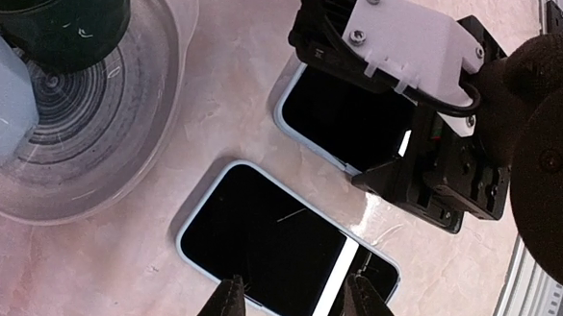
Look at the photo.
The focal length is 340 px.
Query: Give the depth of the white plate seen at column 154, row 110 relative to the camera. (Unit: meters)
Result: ~0.202 m
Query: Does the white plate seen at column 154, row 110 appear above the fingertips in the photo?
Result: yes
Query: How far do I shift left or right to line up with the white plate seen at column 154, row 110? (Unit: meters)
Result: 0.085 m left
